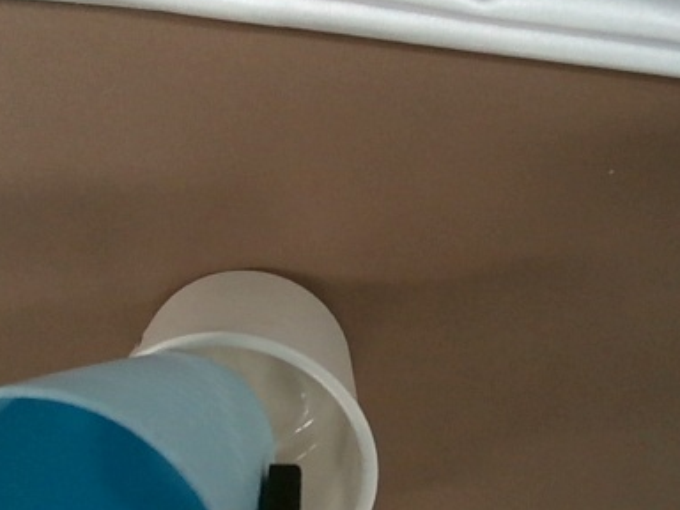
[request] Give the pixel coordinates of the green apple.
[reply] I can't see the green apple here.
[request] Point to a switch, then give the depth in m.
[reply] I can't see the switch here.
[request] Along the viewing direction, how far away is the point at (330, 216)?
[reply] 0.274 m
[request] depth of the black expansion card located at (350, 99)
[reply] I can't tell, because I don't see any black expansion card.
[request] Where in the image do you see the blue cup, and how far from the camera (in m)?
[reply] (45, 494), 0.170 m
